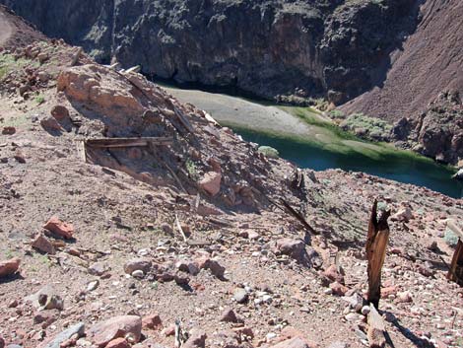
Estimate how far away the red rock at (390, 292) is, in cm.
1102.3
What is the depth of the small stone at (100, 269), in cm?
785.7
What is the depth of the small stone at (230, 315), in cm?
718.0
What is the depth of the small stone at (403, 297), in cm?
1063.3
